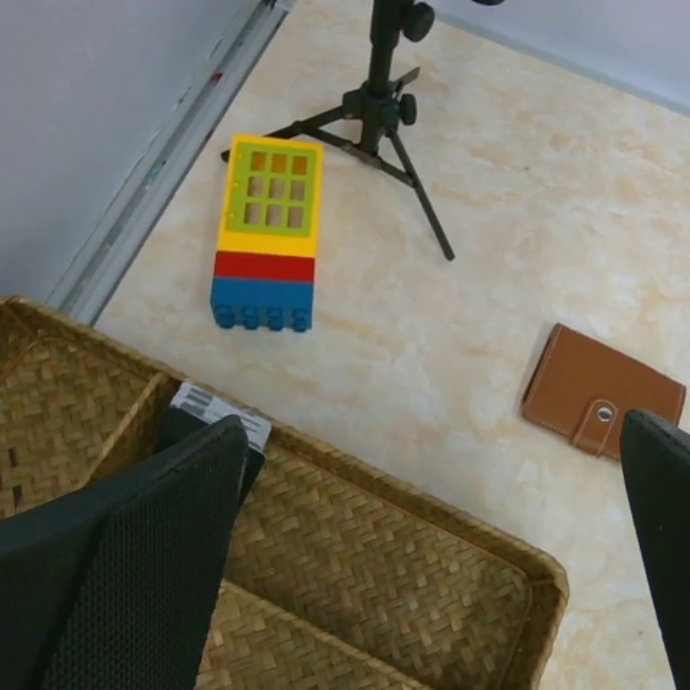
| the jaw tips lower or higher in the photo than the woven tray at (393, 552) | higher |
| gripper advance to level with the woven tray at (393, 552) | 66 mm |
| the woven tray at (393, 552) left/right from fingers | left 27 mm |
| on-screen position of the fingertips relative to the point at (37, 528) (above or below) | above |
